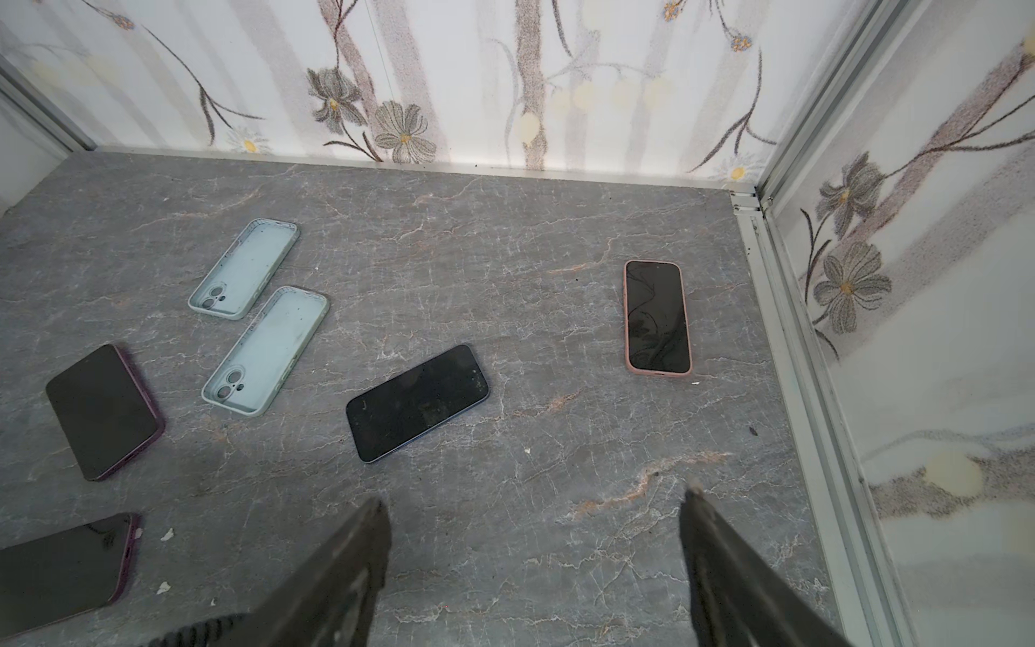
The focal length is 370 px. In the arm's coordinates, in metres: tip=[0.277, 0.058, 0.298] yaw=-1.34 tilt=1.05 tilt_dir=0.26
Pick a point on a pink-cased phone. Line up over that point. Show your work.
Pink-cased phone: at (656, 316)
Going straight down, the gripper lands at: (539, 555)
Gap right in the picture ≈ 0.147 m
Gap up in the picture ≈ 0.232 m
Picture right, in the arm's axes = (cos(yaw), sin(yaw)) = (cos(-1.34), sin(-1.34)) = (0.229, -0.973)
Picture up, in the arm's axes = (-sin(yaw), cos(yaw)) = (0.973, 0.229)
Move = gap right × picture right + gap up × picture up = 0.147 × (0.229, -0.973) + 0.232 × (0.973, 0.229) = (0.259, -0.090) m
New position = tip + move = (0.277, 0.058) + (0.259, -0.090) = (0.536, -0.032) m
Length of the move = √(0.259² + (-0.090)²) = 0.274 m
Lined up before the move (within 0.02 m)? 0.274 ≥ 0.02, so no
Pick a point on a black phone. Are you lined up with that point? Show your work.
Black phone: at (418, 401)
Going straight down, the gripper lands at: (539, 555)
Gap right in the picture ≈ -0.130 m
Gap up in the picture ≈ 0.133 m
Picture right, in the arm's axes = (cos(yaw), sin(yaw)) = (cos(-1.34), sin(-1.34)) = (0.229, -0.973)
Picture up, in the arm's axes = (-sin(yaw), cos(yaw)) = (0.973, 0.229)
Move = gap right × picture right + gap up × picture up = -0.130 × (0.229, -0.973) + 0.133 × (0.973, 0.229) = (0.100, 0.157) m
New position = tip + move = (0.277, 0.058) + (0.100, 0.157) = (0.377, 0.215) m
Length of the move = √(0.100² + 0.157²) = 0.186 m
Lined up (within 0.02 m)? 0.186 ≥ 0.02, so no
